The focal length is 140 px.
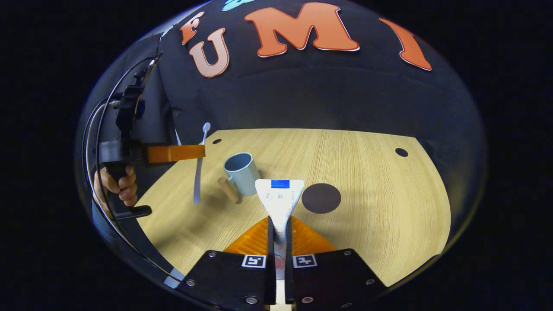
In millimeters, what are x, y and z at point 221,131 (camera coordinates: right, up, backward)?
(-331, 188, -756)

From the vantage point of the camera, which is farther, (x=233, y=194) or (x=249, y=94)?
(x=249, y=94)

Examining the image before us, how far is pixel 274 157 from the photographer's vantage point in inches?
16.95

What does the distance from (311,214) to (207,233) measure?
224 mm

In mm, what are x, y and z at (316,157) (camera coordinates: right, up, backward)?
(114, 7, -395)

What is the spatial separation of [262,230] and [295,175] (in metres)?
0.24

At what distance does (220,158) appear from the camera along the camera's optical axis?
48.8 cm

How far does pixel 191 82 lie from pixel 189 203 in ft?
2.34

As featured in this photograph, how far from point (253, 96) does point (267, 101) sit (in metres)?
0.07

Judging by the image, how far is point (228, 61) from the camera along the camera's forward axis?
430 mm

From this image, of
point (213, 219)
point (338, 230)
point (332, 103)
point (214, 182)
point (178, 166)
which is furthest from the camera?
point (178, 166)

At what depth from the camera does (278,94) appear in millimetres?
502

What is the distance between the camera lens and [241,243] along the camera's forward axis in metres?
0.09

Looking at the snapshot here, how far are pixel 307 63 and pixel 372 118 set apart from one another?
33.4 centimetres

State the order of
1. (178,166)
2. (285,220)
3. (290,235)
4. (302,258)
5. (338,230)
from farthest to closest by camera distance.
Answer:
(178,166) > (338,230) > (285,220) > (290,235) > (302,258)

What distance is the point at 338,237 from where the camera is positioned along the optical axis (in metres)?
0.19

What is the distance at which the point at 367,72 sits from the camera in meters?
0.29

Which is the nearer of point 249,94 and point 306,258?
point 306,258

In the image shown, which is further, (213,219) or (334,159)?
(334,159)

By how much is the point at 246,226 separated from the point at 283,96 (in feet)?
1.70

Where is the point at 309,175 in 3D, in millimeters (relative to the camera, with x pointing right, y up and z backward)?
(79, -44, -336)

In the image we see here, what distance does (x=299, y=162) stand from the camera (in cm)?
38.7

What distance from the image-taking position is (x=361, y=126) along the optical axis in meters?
0.47
